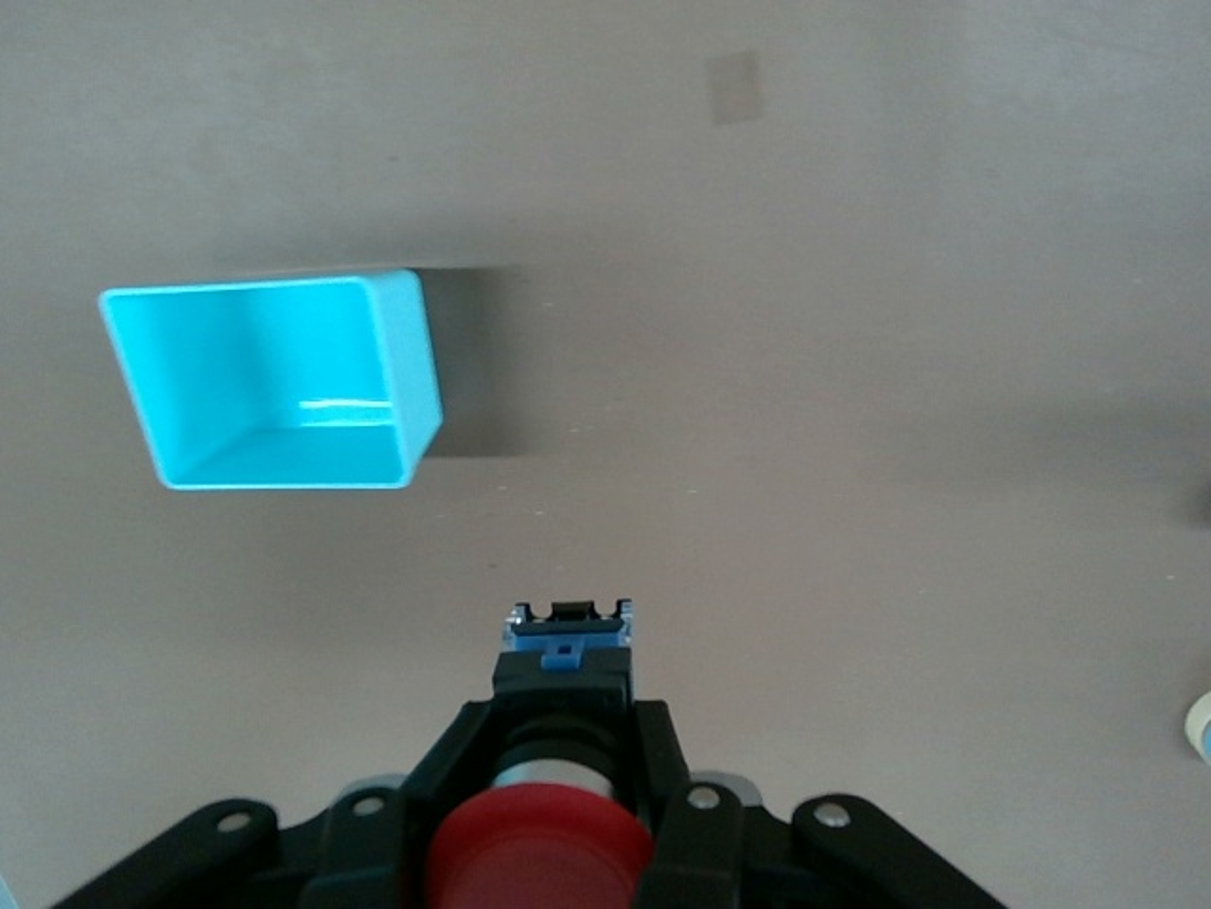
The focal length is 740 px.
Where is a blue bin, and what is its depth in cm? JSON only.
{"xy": [277, 379], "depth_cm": 44.1}
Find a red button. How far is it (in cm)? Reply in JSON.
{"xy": [538, 856], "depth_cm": 11.2}
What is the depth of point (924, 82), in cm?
33.5
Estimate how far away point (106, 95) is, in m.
0.386
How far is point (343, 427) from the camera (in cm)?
44.6
